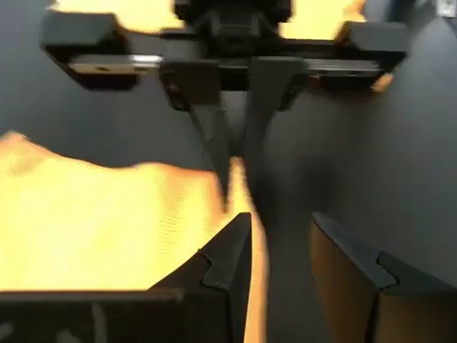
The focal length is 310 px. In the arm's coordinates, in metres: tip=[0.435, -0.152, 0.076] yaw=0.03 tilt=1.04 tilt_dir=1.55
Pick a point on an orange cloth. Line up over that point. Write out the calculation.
Orange cloth: at (63, 223)
Going straight down, the gripper lands at: (262, 298)
Error right in the picture ≈ -0.117 m
Error up in the picture ≈ 0.037 m
Picture right, in the arm's axes = (cos(yaw), sin(yaw)) = (cos(0.03), sin(0.03)) = (1.000, 0.030)
Picture up, in the arm's axes = (-sin(yaw), cos(yaw)) = (-0.030, 1.000)
Move = error right × picture right + error up × picture up = -0.117 × (1.000, 0.030) + 0.037 × (-0.030, 1.000) = (-0.118, 0.033) m
New position = tip + move = (0.435, -0.152) + (-0.118, 0.033) = (0.317, -0.119) m
Distance to move = √((-0.118)² + 0.033²) = 0.123 m
Lined up before the move (within 0.02 m)? 0.123 ≥ 0.02, so no
